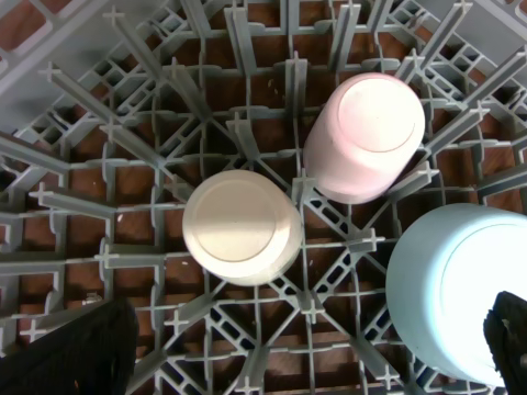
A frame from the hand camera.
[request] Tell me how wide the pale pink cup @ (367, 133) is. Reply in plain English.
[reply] Looks like 5.7 cm.
